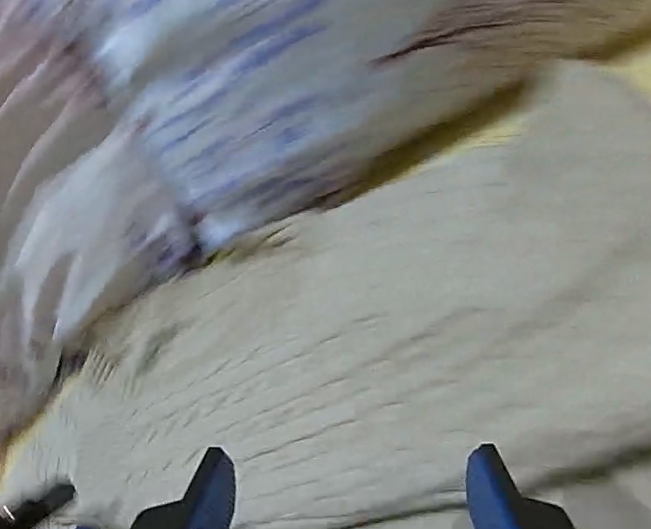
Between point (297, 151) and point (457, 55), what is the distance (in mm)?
93

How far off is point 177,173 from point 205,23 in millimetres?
91

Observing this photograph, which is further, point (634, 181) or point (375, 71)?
point (375, 71)

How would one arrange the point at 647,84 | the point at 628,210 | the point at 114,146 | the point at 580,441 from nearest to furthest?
the point at 580,441 → the point at 628,210 → the point at 647,84 → the point at 114,146

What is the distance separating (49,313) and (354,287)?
0.24 metres

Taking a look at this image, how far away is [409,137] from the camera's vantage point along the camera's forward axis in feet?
0.88

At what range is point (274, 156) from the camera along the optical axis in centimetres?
27.1

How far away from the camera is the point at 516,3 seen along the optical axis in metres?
0.21

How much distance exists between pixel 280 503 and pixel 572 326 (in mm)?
131

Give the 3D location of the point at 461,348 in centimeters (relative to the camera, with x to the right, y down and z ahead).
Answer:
(5.2, 3.2, 19.8)

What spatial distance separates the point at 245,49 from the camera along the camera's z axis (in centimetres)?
24.1

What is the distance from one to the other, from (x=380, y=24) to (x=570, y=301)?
0.14m

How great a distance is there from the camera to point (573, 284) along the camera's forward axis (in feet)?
0.60

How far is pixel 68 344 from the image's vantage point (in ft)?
1.22

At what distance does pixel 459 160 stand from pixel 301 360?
12.3 cm

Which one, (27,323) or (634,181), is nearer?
(634,181)

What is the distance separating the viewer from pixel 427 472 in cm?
17.3

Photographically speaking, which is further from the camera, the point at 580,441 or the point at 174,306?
the point at 174,306

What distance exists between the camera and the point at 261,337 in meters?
0.27

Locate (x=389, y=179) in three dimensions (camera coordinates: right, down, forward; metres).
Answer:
(0.034, -0.046, 0.285)

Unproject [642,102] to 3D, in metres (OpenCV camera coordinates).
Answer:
(0.142, -0.078, 0.204)

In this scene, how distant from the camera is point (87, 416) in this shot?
0.36 meters

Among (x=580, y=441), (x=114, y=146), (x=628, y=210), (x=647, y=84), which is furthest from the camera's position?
(x=114, y=146)
